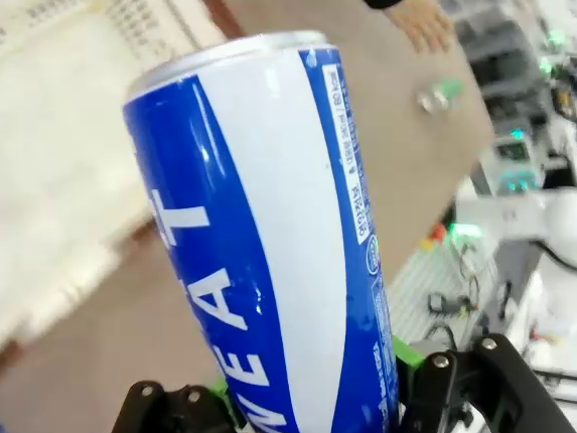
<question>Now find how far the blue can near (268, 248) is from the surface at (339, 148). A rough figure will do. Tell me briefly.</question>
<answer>Just about 28 mm.</answer>
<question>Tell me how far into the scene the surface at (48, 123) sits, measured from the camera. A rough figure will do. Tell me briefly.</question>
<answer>Maybe 319 mm.</answer>
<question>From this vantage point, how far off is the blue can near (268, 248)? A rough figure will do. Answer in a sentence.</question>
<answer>The depth is 80 mm.</answer>
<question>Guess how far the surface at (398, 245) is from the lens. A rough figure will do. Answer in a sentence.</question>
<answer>It's about 685 mm away.</answer>
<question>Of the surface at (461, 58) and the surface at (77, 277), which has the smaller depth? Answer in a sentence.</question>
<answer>The closer one is the surface at (77, 277).</answer>
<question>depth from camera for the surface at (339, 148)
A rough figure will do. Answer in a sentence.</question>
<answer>The depth is 81 mm.</answer>
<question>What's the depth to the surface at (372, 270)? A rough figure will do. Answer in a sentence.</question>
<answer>It's roughly 92 mm from the lens.</answer>
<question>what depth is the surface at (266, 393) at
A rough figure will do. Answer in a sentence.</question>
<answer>I'd estimate 93 mm.</answer>
